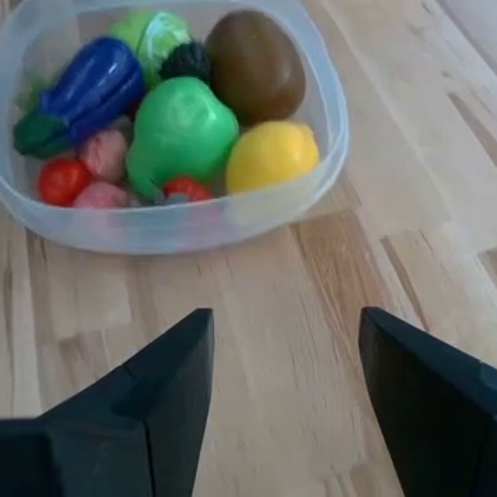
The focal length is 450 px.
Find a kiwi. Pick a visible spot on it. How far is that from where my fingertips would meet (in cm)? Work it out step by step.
Where the fingertips would meet: pixel (293, 327), depth ≈ 10.9 cm
Kiwi: pixel (256, 62), depth ≈ 22.5 cm
Ahead = object depth - fingertip depth = 22.5 - 10.9 = 11.6 cm
Right of the fingertips ≈ -0.8 cm
Down from the fingertips ≈ -11.3 cm
Distance = √(ahead² + right² + down²) = √(11.6² + (-0.8)² + (-11.3)²) = 16.2 cm
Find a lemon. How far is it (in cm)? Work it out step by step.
Position in the image: (271, 156)
Edge pixels: (226, 166), (315, 140)
Apparent span = √((315 - 226)² + (166 - 140)²) = 93 px
Physical span ≈ 4.4 cm
Distance from the camera = focal length × physical span / apparent span = 450 × 4.4 / 93 = 21.3 cm
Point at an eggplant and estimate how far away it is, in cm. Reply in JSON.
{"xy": [87, 84], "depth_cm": 20.6}
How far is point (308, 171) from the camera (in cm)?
20.6
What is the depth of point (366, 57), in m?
0.304
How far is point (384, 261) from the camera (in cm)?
23.0
